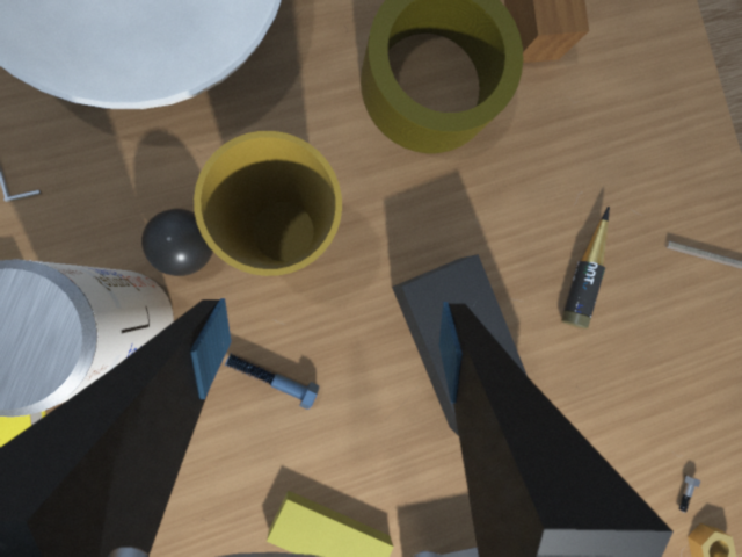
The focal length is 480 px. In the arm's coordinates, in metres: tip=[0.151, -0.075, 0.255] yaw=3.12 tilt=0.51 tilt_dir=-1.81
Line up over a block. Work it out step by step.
Block: pixel (427, 316)
Spot straight below the gripper: (321, 303)
Offset right in the image ≈ 0.066 m
Offset up in the image ≈ -0.006 m
Image right, in the arm's axes = (cos(yaw), sin(yaw)) = (cos(3.12), sin(3.12)) = (-1.000, 0.022)
Image up, in the arm's axes = (-sin(yaw), cos(yaw)) = (-0.022, -1.000)
Move = offset right × image right + offset up × image up = 0.066 × (-1.000, 0.022) + (-0.006) × (-0.022, -1.000) = (-0.066, 0.007) m
Target = tip + move = (0.151, -0.075) + (-0.066, 0.007) = (0.085, -0.068) m
Distance to move = √((-0.066)² + 0.007²) = 0.066 m
Already lined up (within 0.02 m)? 0.066 ≥ 0.02, so no
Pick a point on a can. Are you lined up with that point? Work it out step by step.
Can: pixel (68, 328)
Spot straight below the gripper: (321, 303)
Offset right in the image ≈ -0.107 m
Offset up in the image ≈ -0.008 m
Image right, in the arm's axes = (cos(yaw), sin(yaw)) = (cos(3.12), sin(3.12)) = (-1.000, 0.022)
Image up, in the arm's axes = (-sin(yaw), cos(yaw)) = (-0.022, -1.000)
Move = offset right × image right + offset up × image up = -0.107 × (-1.000, 0.022) + (-0.008) × (-0.022, -1.000) = (0.107, 0.006) m
Target = tip + move = (0.151, -0.075) + (0.107, 0.006) = (0.258, -0.069) m
Distance to move = √(0.107² + 0.006²) = 0.107 m
Lined up (within 0.02 m)? 0.107 ≥ 0.02, so no
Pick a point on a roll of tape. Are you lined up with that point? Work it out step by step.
Roll of tape: pixel (468, 31)
Spot straight below the gripper: (321, 303)
Offset right in the image ≈ 0.098 m
Offset up in the image ≈ 0.189 m
Image right, in the arm's axes = (cos(yaw), sin(yaw)) = (cos(3.12), sin(3.12)) = (-1.000, 0.022)
Image up, in the arm's axes = (-sin(yaw), cos(yaw)) = (-0.022, -1.000)
Move = offset right × image right + offset up × image up = 0.098 × (-1.000, 0.022) + 0.189 × (-0.022, -1.000) = (-0.102, -0.187) m
Target = tip + move = (0.151, -0.075) + (-0.102, -0.187) = (0.049, -0.262) m
Distance to move = √((-0.102)² + (-0.187)²) = 0.213 m
Lined up (within 0.02 m)? 0.213 ≥ 0.02, so no
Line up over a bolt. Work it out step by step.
Bolt: pixel (276, 381)
Spot straight below the gripper: (321, 303)
Offset right in the image ≈ -0.029 m
Offset up in the image ≈ -0.051 m
Image right, in the arm's axes = (cos(yaw), sin(yaw)) = (cos(3.12), sin(3.12)) = (-1.000, 0.022)
Image up, in the arm's axes = (-sin(yaw), cos(yaw)) = (-0.022, -1.000)
Move = offset right × image right + offset up × image up = -0.029 × (-1.000, 0.022) + (-0.051) × (-0.022, -1.000) = (0.030, 0.050) m
Target = tip + move = (0.151, -0.075) + (0.030, 0.050) = (0.181, -0.025) m
Distance to move = √(0.030² + 0.050²) = 0.058 m
Already lined up (within 0.02 m)? 0.058 ≥ 0.02, so no
